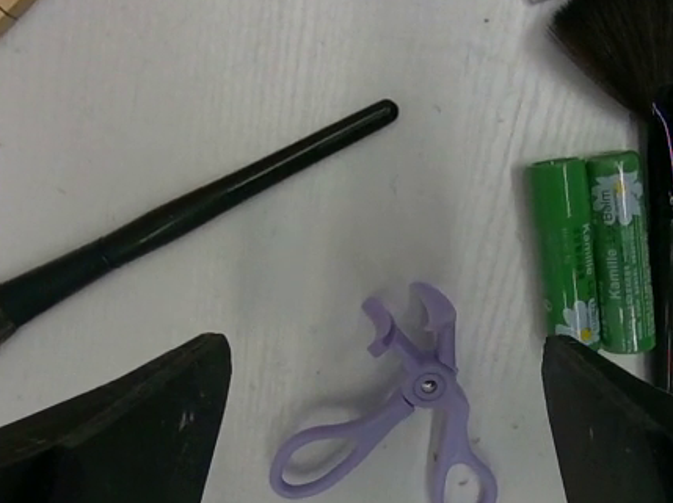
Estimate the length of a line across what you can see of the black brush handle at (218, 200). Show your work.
Physical size ~ 14.2 cm
Endpoints: (3, 308), (398, 111)
Apparent size = sqrt((398 - 3)**2 + (308 - 111)**2) = 441 px
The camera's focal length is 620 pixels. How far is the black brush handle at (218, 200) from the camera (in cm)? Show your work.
Depth = focal length * physical size / apparent size = 620 * 14.2 / 441 = 20.0 cm
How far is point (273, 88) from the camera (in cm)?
19.5
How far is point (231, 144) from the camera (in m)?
0.198
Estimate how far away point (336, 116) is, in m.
0.199
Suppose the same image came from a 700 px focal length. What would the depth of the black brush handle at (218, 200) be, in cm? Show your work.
Depth = focal length * physical size / apparent size = 700 * 14.2 / 441 = 22.5 cm
